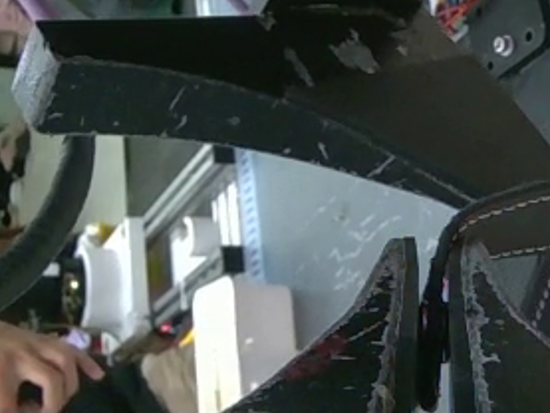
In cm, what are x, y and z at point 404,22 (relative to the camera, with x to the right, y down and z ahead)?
(3.1, -4.4, 20.2)

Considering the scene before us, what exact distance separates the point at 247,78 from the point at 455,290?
6.9 cm

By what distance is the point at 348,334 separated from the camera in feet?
0.333

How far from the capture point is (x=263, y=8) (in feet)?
0.604

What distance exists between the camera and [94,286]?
1.161 metres

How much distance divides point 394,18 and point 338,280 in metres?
0.538

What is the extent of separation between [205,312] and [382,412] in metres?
0.752

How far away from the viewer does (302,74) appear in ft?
0.570

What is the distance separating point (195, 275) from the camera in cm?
101.1

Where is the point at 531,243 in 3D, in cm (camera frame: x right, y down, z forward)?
(4.9, 0.7, 15.9)

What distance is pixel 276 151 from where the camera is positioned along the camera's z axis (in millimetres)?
177

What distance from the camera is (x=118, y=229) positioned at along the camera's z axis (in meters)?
1.173

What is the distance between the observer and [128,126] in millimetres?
170

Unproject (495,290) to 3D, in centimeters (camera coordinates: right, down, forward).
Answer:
(3.0, 1.1, 11.3)

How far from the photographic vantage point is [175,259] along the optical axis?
1099 mm
